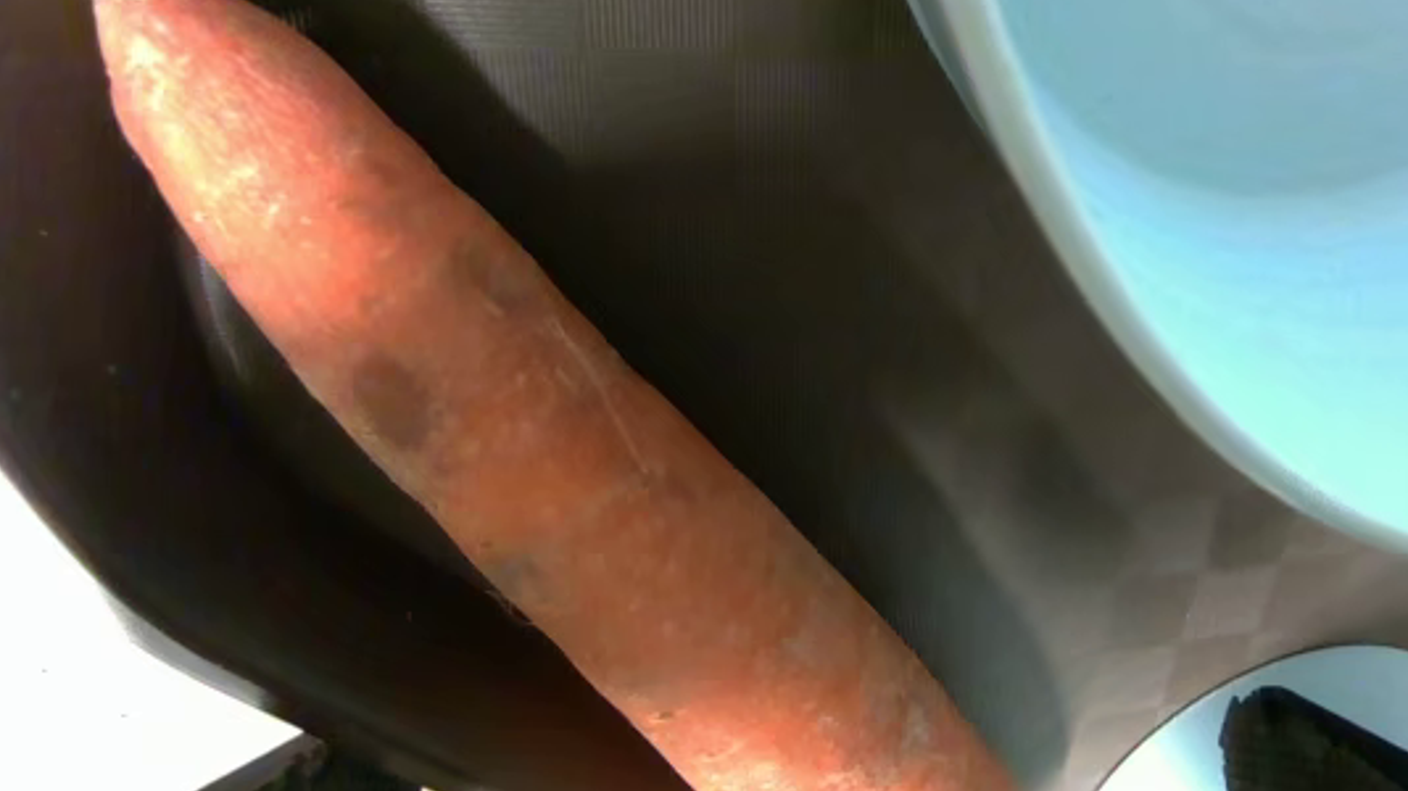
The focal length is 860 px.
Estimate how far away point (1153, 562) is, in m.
0.11
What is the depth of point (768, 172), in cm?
8.0
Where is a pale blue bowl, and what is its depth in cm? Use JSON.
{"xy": [1330, 148], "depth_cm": 9.0}
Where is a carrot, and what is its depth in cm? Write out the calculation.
Pixel: (602, 515)
Edge pixels: (464, 550), (641, 381)
Size in pixels = sqrt((641 - 464)^2 + (550 - 381)^2) = 245 px
Physical size: about 2.1 cm
Distance = focal length * physical size / size in pixels = 860 * 2.1 / 245 = 7.4 cm
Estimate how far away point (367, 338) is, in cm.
6.6
